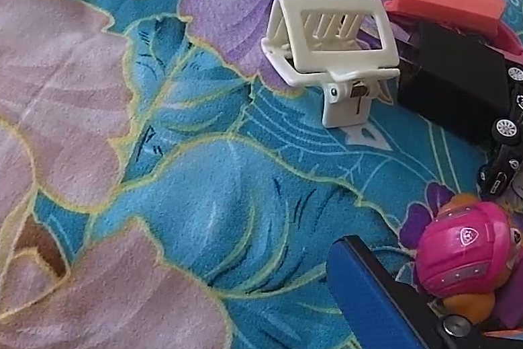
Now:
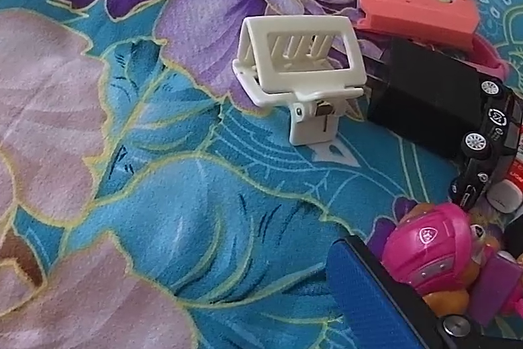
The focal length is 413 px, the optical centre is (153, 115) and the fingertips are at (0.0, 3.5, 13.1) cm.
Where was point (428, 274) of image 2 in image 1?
[462, 276]
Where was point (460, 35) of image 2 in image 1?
[485, 21]
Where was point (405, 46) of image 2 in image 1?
[434, 29]
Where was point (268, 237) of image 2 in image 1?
[304, 223]
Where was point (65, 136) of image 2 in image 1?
[88, 115]
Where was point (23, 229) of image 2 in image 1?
[44, 216]
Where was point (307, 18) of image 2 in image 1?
out of view
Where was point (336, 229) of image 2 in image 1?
[370, 215]
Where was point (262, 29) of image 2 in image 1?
[295, 6]
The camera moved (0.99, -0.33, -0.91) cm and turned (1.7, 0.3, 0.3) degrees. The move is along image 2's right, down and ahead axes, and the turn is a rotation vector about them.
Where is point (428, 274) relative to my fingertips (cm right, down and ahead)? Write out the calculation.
Match in image 1: (462, 276)
Lens distortion: too large to triangulate
Depth by eye ≈ 10.5 cm
Right of the camera ≈ 9.0 cm
Down from the camera ≈ 5.2 cm
From the fingertips = (right, down, depth) - fingertips = (9.0, 5.2, 10.5) - (0.0, 3.5, 13.1) = (9.0, 1.7, -2.6) cm
Would closing now pinch that exact spot? no
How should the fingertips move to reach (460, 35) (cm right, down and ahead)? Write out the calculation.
Match in image 1: (485, 21)
Lens distortion: too large to triangulate
Depth by eye ≈ 16.4 cm
Right of the camera ≈ 15.6 cm
Down from the camera ≈ -4.0 cm
From the fingertips = (right, down, depth) - fingertips = (15.6, -4.0, 16.4) - (0.0, 3.5, 13.1) = (15.6, -7.5, 3.3) cm
Would closing now pinch that exact spot? no
